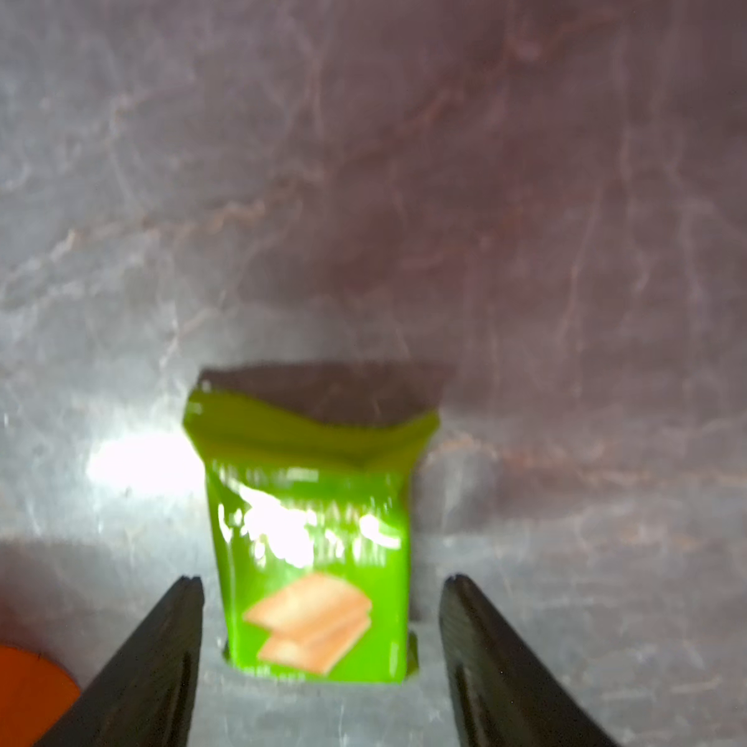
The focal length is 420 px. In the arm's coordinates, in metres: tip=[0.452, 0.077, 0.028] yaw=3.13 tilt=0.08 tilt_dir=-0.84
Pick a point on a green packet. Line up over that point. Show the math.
Green packet: at (309, 486)
Going straight down, the gripper lands at: (318, 603)
Offset right in the picture ≈ -0.001 m
Offset up in the picture ≈ 0.031 m
Picture right, in the arm's axes = (cos(yaw), sin(yaw)) = (cos(3.13), sin(3.13)) = (-1.000, 0.012)
Picture up, in the arm's axes = (-sin(yaw), cos(yaw)) = (-0.012, -1.000)
Move = offset right · picture right + offset up · picture up = -0.001 · (-1.000, 0.012) + 0.031 · (-0.012, -1.000) = (0.001, -0.031) m
Goal = tip + move = (0.452, 0.077) + (0.001, -0.031) = (0.453, 0.046) m
Distance to move = √(0.001² + (-0.031)²) = 0.031 m
Lined up to begin with (within 0.02 m)? 0.031 ≥ 0.02, so no
